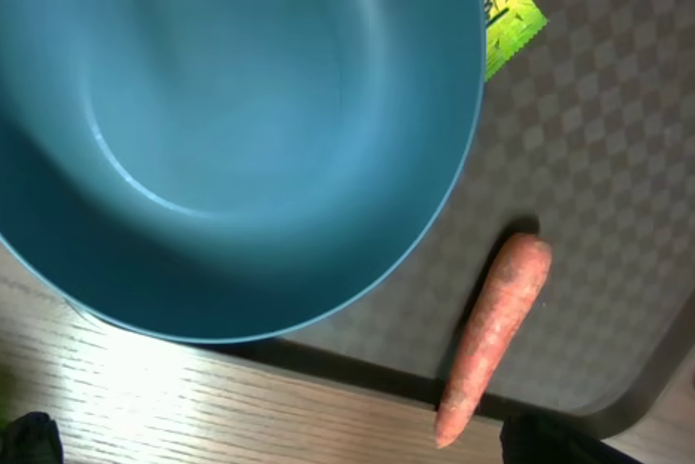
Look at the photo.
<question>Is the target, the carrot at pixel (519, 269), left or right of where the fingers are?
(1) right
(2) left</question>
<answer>1</answer>
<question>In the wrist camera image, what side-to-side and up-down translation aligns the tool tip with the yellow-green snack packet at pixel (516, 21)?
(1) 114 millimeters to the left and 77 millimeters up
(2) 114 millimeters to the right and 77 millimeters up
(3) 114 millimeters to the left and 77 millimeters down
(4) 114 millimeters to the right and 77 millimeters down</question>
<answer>2</answer>
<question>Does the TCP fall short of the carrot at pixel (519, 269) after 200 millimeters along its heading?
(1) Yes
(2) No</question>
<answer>2</answer>
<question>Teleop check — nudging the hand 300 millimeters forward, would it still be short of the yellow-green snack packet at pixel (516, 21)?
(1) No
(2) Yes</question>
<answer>1</answer>
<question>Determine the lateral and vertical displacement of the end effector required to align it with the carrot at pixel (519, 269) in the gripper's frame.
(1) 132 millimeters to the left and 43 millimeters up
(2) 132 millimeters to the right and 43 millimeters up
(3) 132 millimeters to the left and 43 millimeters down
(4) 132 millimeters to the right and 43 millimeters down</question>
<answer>4</answer>
